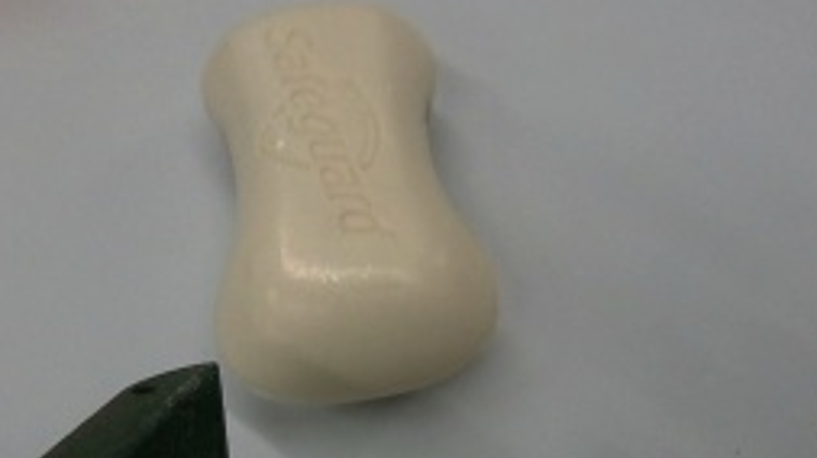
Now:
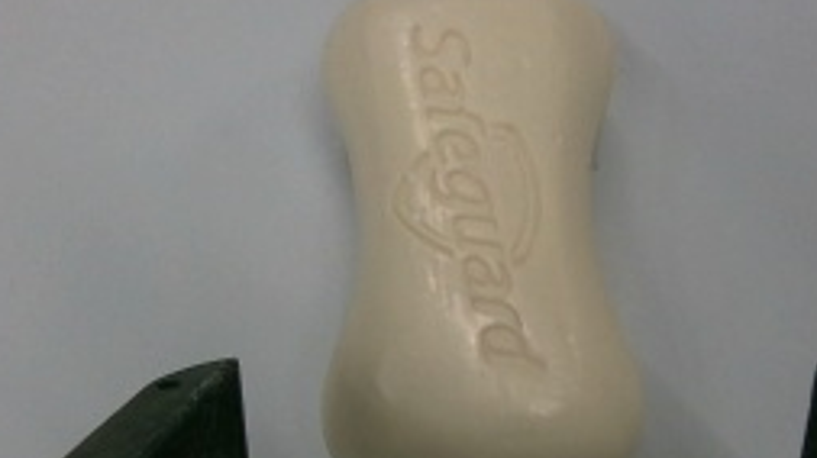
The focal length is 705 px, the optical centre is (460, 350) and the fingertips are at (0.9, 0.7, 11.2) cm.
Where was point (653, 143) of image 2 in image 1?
[486, 132]
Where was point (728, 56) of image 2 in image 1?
[535, 69]
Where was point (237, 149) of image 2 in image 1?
[133, 177]
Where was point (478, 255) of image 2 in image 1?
[331, 167]
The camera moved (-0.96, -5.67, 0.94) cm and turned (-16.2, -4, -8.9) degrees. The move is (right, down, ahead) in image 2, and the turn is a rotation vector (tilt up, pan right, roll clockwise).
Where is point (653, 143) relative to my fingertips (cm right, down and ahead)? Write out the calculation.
Same point in image 1: (486, 132)
Lens distortion: small
Without the rotation = (486, 132) rotated by (16.2, 4, 8.9) degrees = (599, -104)
Disparity in y = -104 − 143 = -247 px
Pixels from centre = -104 − 350 = -454 px
Depth = (focal length × move down − pixels from centre × move ahead) ÷ disparity = (705 × (-5.67) − (-454) × 0.94) ÷ (-247) = (-3997.35 − (-426.76)) ÷ (-247) = -3570.59 ÷ (-247) = 14.5 cm
Right of the camera = (x − centre x) × depth ÷ focal length = (653 − 460) × 14.5 ÷ 705 = 4.0 cm
Down from the camera = (y − centre y) × depth ÷ focal length = (143 − 350) × 14.5 ÷ 705 = -4.3 cm
Offset = (right, down, depth) − fingertips = (4.0, -4.3, 14.5) − (0.9, 0.7, 11.2) = (3.1, -5.0, 3.3) cm
Would the fingertips close on that exact spot? no
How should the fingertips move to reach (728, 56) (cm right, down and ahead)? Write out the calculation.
Same point in image 1: (535, 69)
Lens distortion: small
Without the rotation = (535, 69) rotated by (16.2, 4, 8.9) degrees = (672, -181)
Disparity in y = -181 − 56 = -237 px
Pixels from centre = -181 − 350 = -531 px
Depth = (focal length × move down − pixels from centre × move ahead) ÷ disparity = (705 × (-5.67) − (-531) × 0.94) ÷ (-237) = (-3997.35 − (-499.14)) ÷ (-237) = -3498.21 ÷ (-237) = 14.8 cm
Right of the camera = (x − centre x) × depth ÷ focal length = (728 − 460) × 14.8 ÷ 705 = 5.6 cm
Down from the camera = (y − centre y) × depth ÷ focal length = (56 − 350) × 14.8 ÷ 705 = -6.2 cm
Offset = (right, down, depth) − fingertips = (5.6, -6.2, 14.8) − (0.9, 0.7, 11.2) = (4.7, -6.9, 3.6) cm
Would the fingertips close on that exact spot? no
